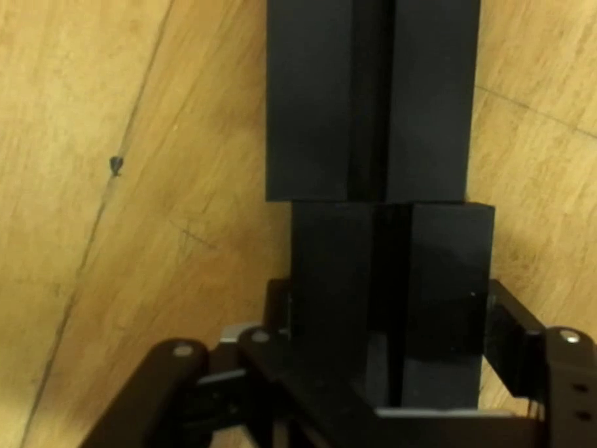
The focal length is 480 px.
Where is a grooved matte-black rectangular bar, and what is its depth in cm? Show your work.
Location: (437, 23)
Edge pixels: (391, 99), (472, 103)
Size in pixels = sqrt((472 - 391)**2 + (103 - 99)**2) = 81 px
Physical size ~ 2.4 cm
Distance = focal length * physical size / size in pixels = 480 * 2.4 / 81 = 14.2 cm
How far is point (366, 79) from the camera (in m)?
0.144
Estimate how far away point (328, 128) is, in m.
0.138
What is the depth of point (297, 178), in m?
0.141
